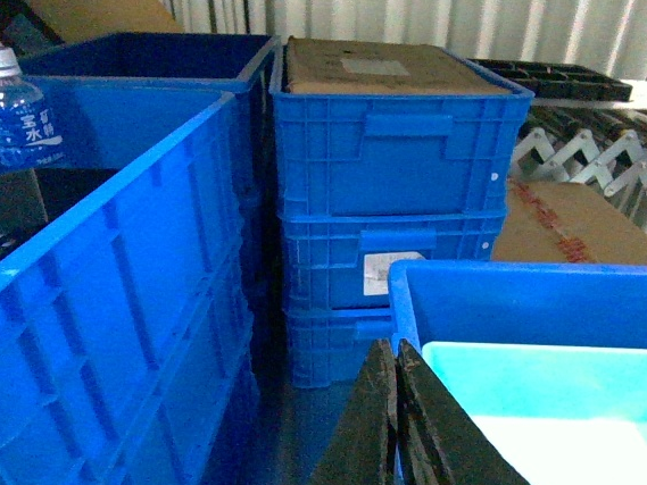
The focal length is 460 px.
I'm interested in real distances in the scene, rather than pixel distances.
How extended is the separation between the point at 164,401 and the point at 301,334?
336mm

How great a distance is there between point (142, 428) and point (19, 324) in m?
0.155

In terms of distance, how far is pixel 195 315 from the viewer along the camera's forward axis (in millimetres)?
452

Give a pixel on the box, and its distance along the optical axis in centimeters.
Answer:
[566,428], 47.2 centimeters

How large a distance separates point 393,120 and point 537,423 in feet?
1.221

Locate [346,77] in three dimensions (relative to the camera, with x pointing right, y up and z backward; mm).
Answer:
(31, 219, -622)

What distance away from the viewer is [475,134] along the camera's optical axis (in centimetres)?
56.6

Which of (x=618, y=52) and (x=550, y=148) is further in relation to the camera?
(x=618, y=52)

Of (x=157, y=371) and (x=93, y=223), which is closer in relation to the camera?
(x=93, y=223)

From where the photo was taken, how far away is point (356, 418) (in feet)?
0.244

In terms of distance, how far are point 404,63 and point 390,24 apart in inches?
32.02

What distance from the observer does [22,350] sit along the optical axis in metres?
0.224

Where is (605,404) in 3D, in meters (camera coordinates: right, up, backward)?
(0.301, -0.174, -0.470)

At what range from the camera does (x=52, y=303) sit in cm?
24.2

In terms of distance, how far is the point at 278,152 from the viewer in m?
0.582

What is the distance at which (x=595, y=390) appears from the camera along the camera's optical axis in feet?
1.511

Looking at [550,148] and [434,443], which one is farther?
[550,148]

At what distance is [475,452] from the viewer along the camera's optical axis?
0.067m
